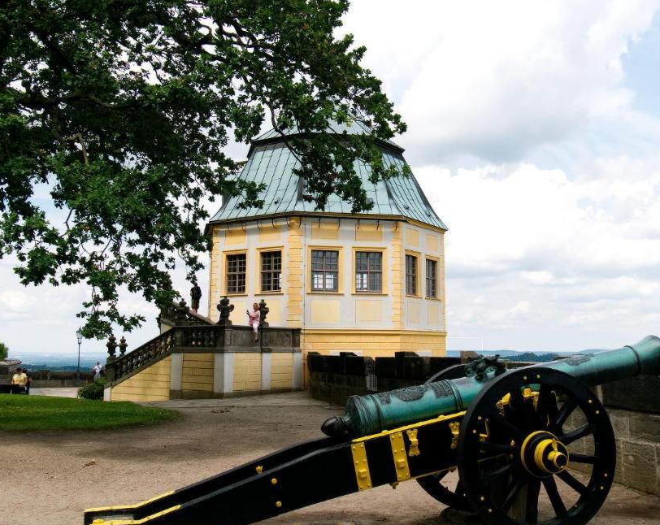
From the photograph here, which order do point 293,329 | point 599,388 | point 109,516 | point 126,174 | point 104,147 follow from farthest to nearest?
point 293,329 > point 104,147 > point 126,174 > point 599,388 > point 109,516

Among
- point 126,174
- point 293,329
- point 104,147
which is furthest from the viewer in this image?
point 293,329

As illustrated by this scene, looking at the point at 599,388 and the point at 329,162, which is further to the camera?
the point at 329,162

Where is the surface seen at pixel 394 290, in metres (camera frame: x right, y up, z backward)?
(2.54, -1.10, -29.62)

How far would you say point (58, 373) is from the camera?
39.9 m

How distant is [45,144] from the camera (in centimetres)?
1226

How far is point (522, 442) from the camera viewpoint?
5.24 m

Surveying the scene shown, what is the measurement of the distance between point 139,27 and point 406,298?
19.6 metres

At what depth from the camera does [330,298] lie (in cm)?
2929

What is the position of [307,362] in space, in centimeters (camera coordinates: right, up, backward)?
(-76, -347, -2659)

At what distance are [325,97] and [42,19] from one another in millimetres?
4498

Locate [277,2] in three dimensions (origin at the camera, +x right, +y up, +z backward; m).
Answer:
(-0.91, 4.55, -13.28)

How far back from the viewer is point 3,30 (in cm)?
1179

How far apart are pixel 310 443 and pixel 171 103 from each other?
787cm

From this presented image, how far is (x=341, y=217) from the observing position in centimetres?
2941

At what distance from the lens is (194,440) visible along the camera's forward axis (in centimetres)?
1256

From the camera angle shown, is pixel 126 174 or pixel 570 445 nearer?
pixel 570 445

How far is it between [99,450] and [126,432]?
2.01 metres

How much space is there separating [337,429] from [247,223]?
25428 millimetres

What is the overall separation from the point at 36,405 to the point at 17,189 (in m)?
7.22

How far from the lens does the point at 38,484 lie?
353 inches

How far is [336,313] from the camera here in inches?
1150
